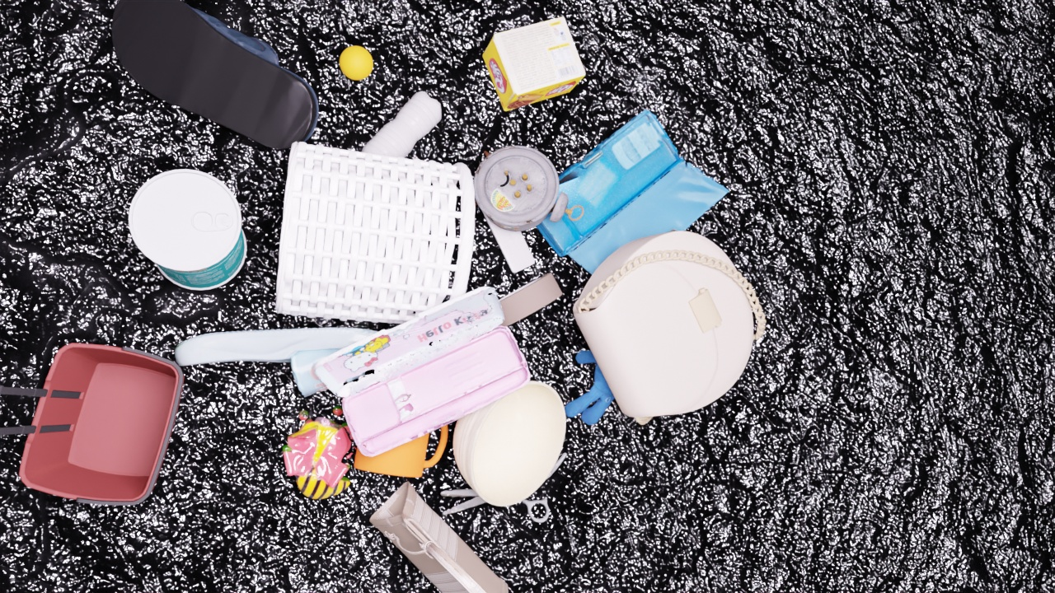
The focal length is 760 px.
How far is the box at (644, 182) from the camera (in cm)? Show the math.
Opposite edges: (557, 254), (682, 158)
Physical span across the line of sight ≈ 21.0 cm
Span in pixels = √((682 - 557)² + (254 - 158)²) = 158 px
Depth = focal length · physical span / span in pixels = 760 · 21.0 / 158 = 101.0 cm
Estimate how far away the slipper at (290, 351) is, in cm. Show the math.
Opposite edges: (180, 343), (356, 341)
Physical span across the line of sight ≈ 19.4 cm
Span in pixels = √((356 - 180)² + (343 - 341)²) = 176 px
Depth = focal length · physical span / span in pixels = 760 · 19.4 / 176 = 83.8 cm
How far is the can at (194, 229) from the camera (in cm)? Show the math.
Opposite edges: (187, 169), (187, 289)
Physical span across the line of sight ≈ 12.6 cm
Span in pixels = 289 - 169 = 120 px
Depth = focal length · physical span / span in pixels = 760 · 12.6 / 120 = 79.8 cm
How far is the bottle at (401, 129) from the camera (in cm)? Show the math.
Opposite edges: (434, 98), (379, 156)
Physical span across the line of sight ≈ 9.8 cm
Span in pixels = √((434 - 379)² + (156 - 98)²) = 80 px
Depth = focal length · physical span / span in pixels = 760 · 9.8 / 80 = 93.1 cm
